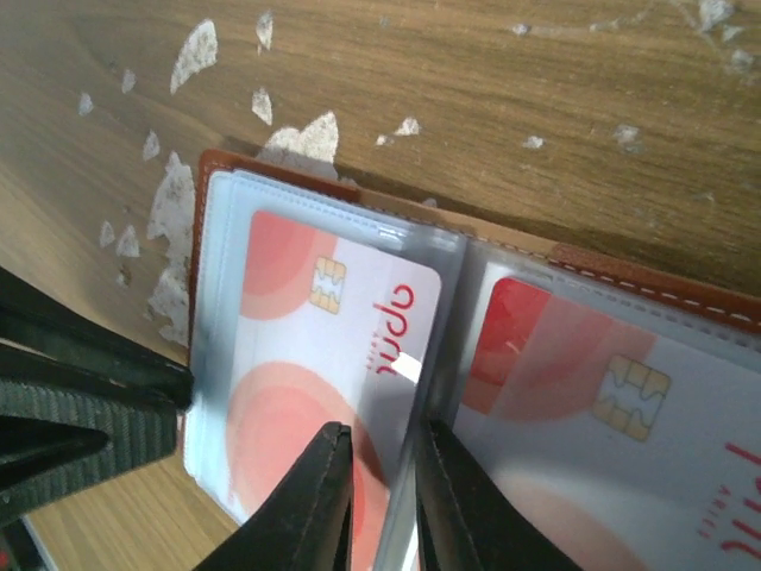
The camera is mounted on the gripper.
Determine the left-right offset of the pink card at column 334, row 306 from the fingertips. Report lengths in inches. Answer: 0.4in left
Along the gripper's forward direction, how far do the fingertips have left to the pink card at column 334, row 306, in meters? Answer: 0.017m
